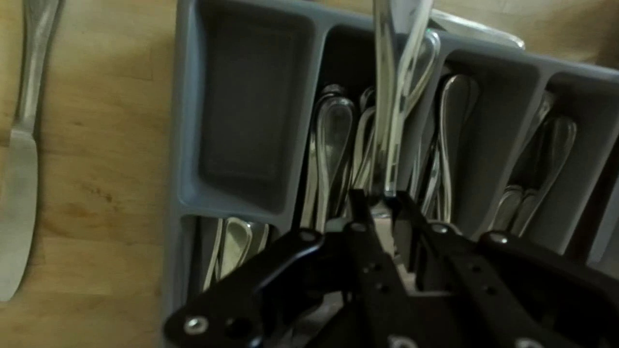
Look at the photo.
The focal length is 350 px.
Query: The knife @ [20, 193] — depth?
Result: about 0.234 m
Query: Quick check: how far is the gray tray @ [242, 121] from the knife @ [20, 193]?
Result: about 0.154 m
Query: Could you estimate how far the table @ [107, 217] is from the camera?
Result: about 0.248 m
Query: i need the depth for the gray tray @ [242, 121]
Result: about 0.231 m
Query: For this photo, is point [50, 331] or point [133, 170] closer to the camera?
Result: point [133, 170]
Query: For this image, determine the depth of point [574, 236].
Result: about 0.241 m
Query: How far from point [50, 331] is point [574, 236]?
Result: about 0.390 m
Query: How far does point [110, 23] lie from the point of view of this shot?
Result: about 0.208 m
